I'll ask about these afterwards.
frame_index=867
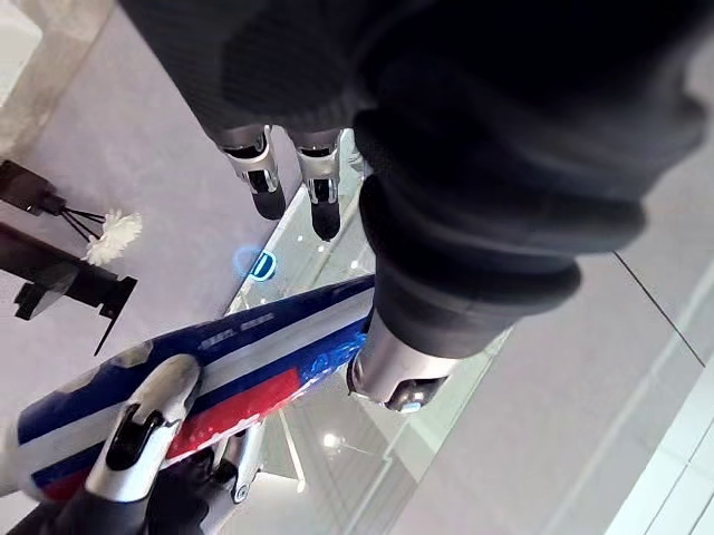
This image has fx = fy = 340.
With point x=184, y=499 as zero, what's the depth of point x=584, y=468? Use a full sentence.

Relative to point x=184, y=499, point x=584, y=468 is further back by 21.5 in.

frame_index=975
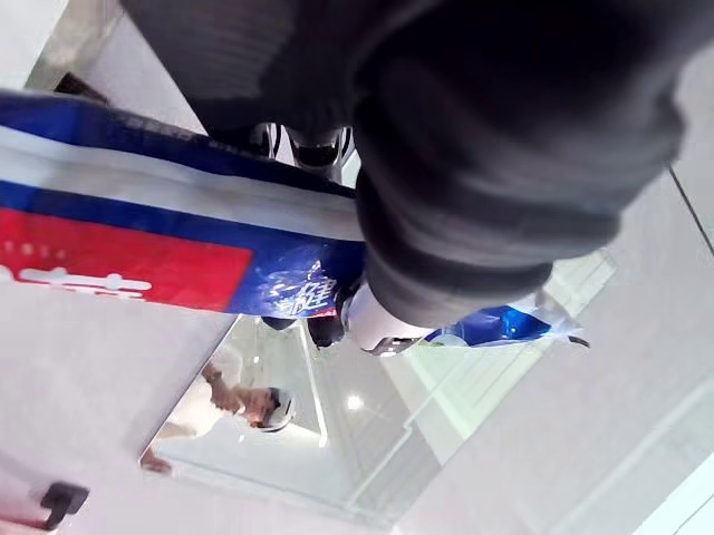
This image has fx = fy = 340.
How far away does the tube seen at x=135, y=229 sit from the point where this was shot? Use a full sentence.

The tube seen at x=135, y=229 is at a depth of 3.3 in.

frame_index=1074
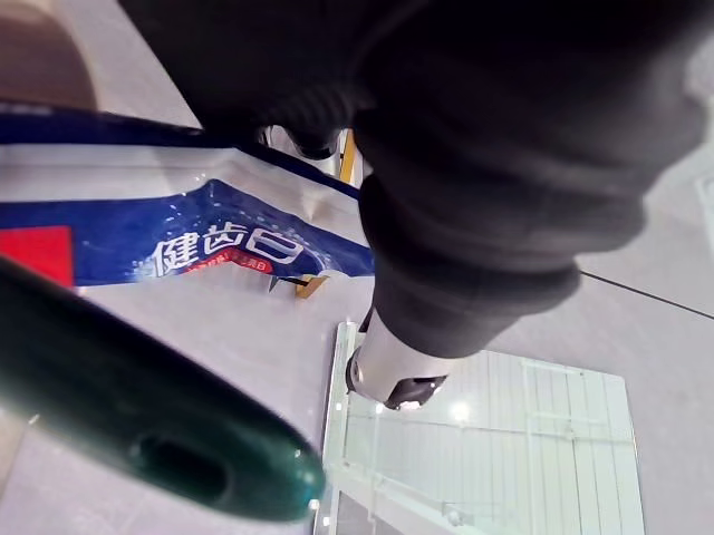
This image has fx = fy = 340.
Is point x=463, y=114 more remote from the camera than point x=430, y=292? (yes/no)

No.

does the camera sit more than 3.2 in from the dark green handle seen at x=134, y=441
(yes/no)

No.

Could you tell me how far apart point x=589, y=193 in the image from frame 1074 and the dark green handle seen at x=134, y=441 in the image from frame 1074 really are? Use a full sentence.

The distance from point x=589, y=193 in the image from frame 1074 to the dark green handle seen at x=134, y=441 in the image from frame 1074 is 3.7 in.

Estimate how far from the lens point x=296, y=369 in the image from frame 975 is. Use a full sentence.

Looking through the camera, point x=296, y=369 in the image from frame 975 is about 24.2 in away.

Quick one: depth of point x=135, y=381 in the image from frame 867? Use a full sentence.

Looking through the camera, point x=135, y=381 in the image from frame 867 is about 4.7 in away.

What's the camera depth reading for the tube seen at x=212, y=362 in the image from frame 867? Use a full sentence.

The tube seen at x=212, y=362 in the image from frame 867 is at a depth of 5.1 in.

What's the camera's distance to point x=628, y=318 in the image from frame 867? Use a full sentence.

Looking through the camera, point x=628, y=318 in the image from frame 867 is about 28.7 in away.

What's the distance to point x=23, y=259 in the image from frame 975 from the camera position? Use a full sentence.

Judging by eye, point x=23, y=259 in the image from frame 975 is 3.3 in from the camera.

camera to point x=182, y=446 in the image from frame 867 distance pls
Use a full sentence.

The photo places point x=182, y=446 in the image from frame 867 at a depth of 4.9 in.

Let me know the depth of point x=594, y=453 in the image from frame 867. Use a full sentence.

In camera coordinates, point x=594, y=453 in the image from frame 867 has a depth of 28.8 in.

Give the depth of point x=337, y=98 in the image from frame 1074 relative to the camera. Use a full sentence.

Looking through the camera, point x=337, y=98 in the image from frame 1074 is about 2.6 in away.

